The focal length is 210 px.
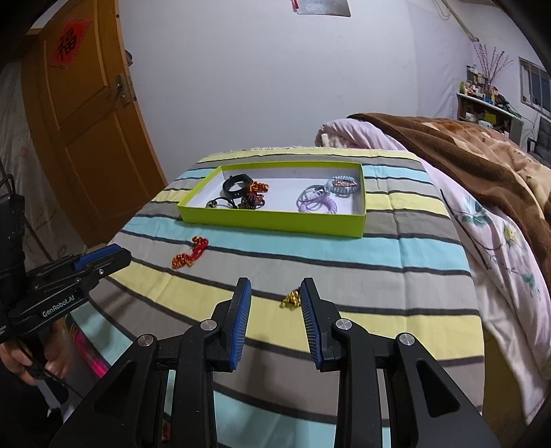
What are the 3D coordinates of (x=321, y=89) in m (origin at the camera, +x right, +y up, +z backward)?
(0.317, 0.946, -1.160)

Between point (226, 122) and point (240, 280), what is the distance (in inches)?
53.38

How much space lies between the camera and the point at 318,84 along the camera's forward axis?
44.72 inches

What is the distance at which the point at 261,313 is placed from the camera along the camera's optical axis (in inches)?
7.55

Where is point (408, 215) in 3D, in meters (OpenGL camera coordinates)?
(0.184, 0.021, -0.249)

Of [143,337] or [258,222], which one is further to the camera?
[258,222]

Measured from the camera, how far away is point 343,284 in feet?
0.66

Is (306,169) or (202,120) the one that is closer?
(306,169)

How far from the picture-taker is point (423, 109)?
128.7cm

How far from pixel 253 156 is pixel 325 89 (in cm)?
107.9

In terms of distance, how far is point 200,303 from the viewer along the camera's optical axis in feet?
0.69

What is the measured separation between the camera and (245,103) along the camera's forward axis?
3.804 ft

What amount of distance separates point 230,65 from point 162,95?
0.47 meters

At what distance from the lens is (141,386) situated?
0.141 ft

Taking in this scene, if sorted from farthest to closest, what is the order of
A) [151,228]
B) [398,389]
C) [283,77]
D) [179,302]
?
1. [283,77]
2. [151,228]
3. [179,302]
4. [398,389]

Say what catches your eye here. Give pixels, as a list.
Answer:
- orange door [89, 131]

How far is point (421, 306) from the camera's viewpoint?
0.517ft

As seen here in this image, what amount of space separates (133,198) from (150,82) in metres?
0.77
